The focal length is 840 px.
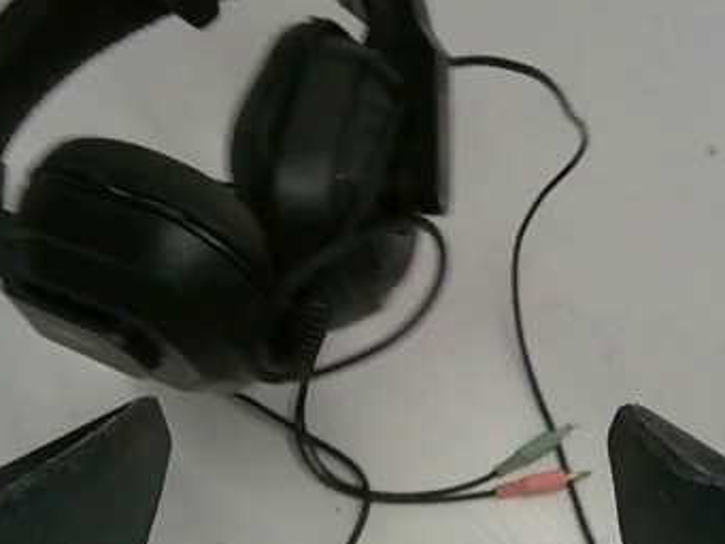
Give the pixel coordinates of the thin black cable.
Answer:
(515, 290)

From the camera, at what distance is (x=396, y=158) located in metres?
0.248

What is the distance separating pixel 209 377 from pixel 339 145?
0.249ft

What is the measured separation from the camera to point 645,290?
45.4 cm

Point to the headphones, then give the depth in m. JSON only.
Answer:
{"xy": [156, 266], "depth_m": 0.224}

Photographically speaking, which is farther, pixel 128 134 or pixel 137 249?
pixel 128 134

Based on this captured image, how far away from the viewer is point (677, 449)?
0.117m

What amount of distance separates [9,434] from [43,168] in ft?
0.608

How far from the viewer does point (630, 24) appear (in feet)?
1.941

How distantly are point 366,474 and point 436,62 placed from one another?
20.0cm

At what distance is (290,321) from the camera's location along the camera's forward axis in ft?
0.790

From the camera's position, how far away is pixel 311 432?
387 mm

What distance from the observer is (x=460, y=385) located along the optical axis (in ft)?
1.340

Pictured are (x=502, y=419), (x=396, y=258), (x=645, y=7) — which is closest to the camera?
(x=396, y=258)

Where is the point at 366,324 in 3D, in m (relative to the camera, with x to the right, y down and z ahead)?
(0.003, 0.027, 0.425)

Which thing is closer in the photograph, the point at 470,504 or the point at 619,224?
the point at 470,504

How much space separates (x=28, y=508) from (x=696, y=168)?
49.2cm

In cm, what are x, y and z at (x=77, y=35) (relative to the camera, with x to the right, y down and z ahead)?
(-10.7, -8.9, 33.0)

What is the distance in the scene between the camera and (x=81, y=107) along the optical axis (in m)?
0.495
